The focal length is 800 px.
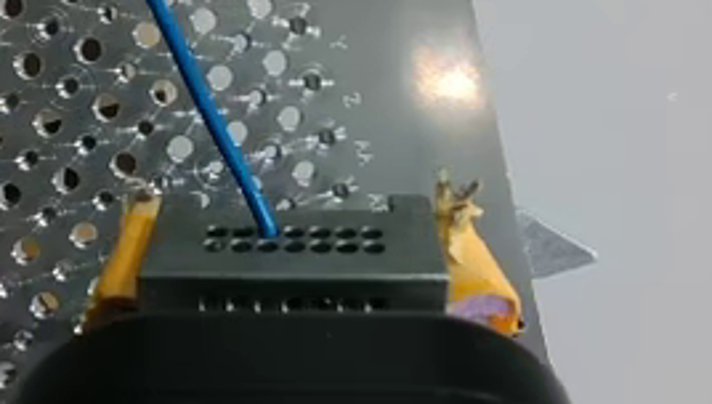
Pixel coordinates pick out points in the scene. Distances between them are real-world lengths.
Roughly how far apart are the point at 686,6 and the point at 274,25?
168 millimetres

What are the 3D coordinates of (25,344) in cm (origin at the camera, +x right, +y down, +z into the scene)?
(-12.3, 5.3, 29.1)

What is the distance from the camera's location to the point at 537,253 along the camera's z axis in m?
0.344

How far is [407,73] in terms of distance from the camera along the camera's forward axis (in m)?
0.304

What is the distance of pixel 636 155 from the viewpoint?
1.118 feet

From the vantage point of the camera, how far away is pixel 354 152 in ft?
0.999

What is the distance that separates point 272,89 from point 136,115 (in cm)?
5.1

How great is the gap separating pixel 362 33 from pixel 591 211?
125mm

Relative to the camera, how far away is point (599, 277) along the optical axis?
35.2 cm

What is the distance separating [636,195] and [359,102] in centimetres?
12.8

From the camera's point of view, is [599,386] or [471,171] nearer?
[471,171]

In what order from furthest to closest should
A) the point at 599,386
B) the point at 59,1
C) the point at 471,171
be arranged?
1. the point at 599,386
2. the point at 471,171
3. the point at 59,1

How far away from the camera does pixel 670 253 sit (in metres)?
0.353

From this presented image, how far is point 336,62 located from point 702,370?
0.710 ft

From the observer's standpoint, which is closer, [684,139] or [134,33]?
[134,33]

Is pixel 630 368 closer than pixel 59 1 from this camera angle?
No

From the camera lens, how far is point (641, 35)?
0.332 meters

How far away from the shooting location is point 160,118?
28.9cm

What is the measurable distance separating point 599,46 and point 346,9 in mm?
106

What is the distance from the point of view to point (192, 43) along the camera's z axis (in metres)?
0.288

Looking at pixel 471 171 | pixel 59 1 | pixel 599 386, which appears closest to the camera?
pixel 59 1

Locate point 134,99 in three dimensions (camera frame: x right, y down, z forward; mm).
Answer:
(-81, -37, 286)

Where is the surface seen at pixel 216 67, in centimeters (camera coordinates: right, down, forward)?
(-5.1, -4.9, 29.1)
